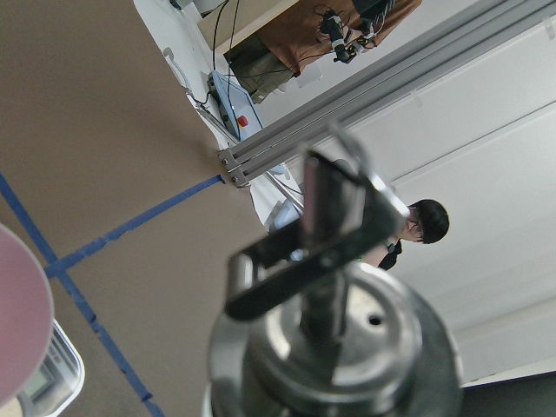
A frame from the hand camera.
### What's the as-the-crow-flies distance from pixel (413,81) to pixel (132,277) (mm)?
448

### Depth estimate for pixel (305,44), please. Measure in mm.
1480

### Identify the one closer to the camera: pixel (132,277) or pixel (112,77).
pixel (132,277)

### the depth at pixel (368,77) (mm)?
577

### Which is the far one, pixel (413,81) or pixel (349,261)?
pixel (413,81)

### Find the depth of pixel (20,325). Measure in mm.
161

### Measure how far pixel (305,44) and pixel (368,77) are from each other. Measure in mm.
993

